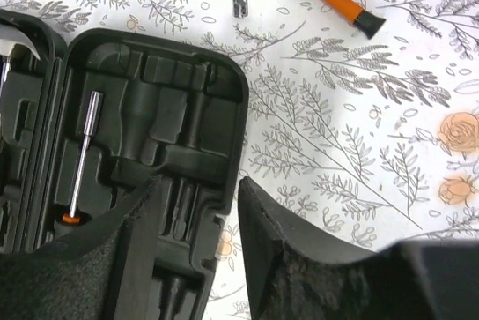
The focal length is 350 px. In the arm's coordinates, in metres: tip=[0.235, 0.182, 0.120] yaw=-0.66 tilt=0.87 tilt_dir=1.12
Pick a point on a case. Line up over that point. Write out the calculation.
Case: at (173, 117)
Spot straight below the gripper: (230, 165)
Error right in the picture ≈ -0.042 m
Error up in the picture ≈ 0.033 m
Picture right, in the arm's axes = (cos(yaw), sin(yaw)) = (cos(-0.66), sin(-0.66)) = (0.790, -0.613)
Picture up, in the arm's axes = (-sin(yaw), cos(yaw)) = (0.613, 0.790)
Move = error right × picture right + error up × picture up = -0.042 × (0.790, -0.613) + 0.033 × (0.613, 0.790) = (-0.013, 0.052) m
Goal = tip + move = (0.235, 0.182) + (-0.013, 0.052) = (0.222, 0.234) m
Distance to move = √((-0.013)² + 0.052²) = 0.054 m
Already lined up (within 0.02 m)? 0.054 ≥ 0.02, so no
